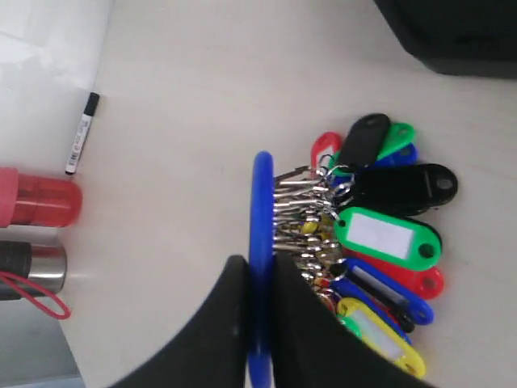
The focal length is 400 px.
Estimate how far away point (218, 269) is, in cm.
32.6
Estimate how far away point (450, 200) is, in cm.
19.5
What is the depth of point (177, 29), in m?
0.47
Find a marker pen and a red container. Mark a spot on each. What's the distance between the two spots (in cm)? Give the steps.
Marker pen: at (83, 128), depth ≈ 66.4 cm
Red container: at (38, 201), depth ≈ 57.6 cm
Offset in the image plane ≈ 11.8 cm
Depth offset = 66.4 - 57.6 = 8.8 cm
Distance = √(offset in the image plane² + depth offset²) = √(11.8² + 8.8²) = 14.7 cm
